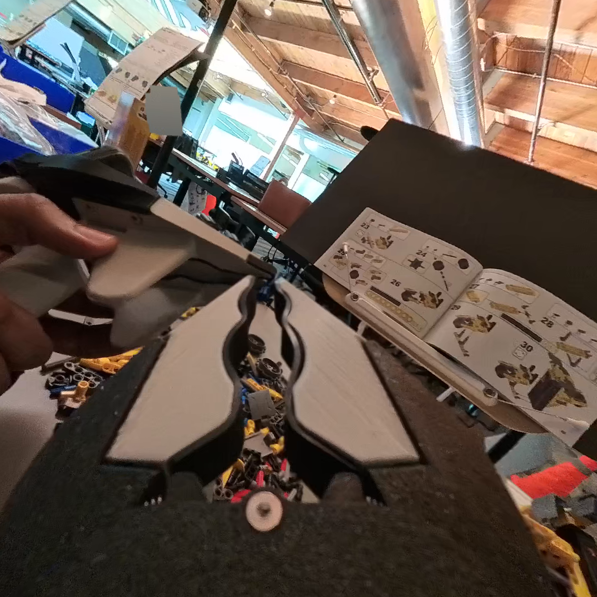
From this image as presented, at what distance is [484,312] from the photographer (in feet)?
1.31

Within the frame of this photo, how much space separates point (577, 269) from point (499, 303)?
9.8cm

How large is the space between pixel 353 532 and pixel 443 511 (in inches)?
0.73

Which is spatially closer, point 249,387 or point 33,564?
point 33,564

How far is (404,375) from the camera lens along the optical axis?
0.282 ft

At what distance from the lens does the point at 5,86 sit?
116.6 centimetres

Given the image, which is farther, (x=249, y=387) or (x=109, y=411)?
(x=249, y=387)

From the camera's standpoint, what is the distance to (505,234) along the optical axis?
44.3 centimetres

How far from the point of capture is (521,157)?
4517 millimetres

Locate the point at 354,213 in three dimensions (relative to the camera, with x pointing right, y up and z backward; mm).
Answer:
(83, 131, -516)

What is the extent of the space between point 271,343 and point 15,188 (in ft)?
1.32

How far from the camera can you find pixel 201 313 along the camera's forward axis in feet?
0.34

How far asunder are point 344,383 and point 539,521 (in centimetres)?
38.0

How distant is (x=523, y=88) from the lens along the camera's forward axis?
3.93 meters

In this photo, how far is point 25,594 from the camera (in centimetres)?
3.9

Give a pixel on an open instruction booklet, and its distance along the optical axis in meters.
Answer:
(465, 325), 0.401 meters

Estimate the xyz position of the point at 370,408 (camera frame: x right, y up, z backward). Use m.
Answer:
(0.016, -0.026, -0.075)
